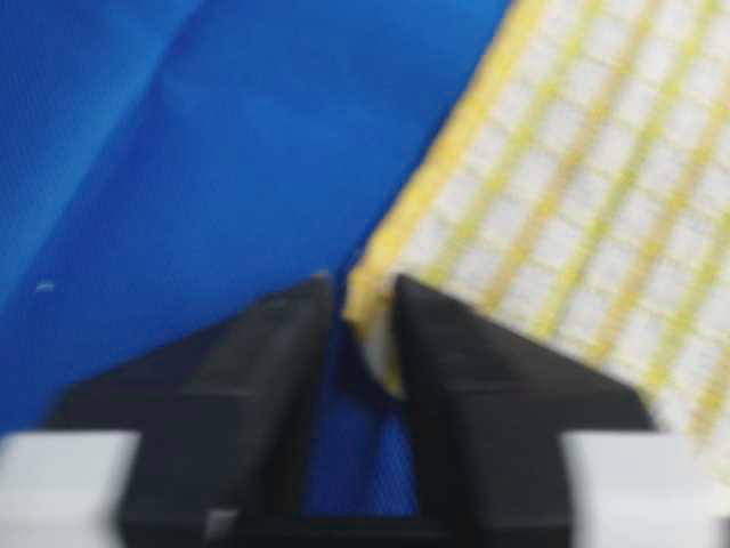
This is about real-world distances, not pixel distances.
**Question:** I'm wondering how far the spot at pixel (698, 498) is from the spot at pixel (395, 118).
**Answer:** 11 centimetres.

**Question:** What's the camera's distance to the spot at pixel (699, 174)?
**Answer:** 17 centimetres.

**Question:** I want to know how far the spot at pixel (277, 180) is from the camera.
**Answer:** 17 centimetres.

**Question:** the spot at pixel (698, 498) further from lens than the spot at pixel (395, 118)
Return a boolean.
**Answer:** False

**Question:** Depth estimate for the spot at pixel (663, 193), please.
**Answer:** 17 centimetres.

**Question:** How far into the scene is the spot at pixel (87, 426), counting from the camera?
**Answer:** 9 centimetres.

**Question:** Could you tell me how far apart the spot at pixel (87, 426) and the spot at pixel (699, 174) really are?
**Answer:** 14 centimetres.

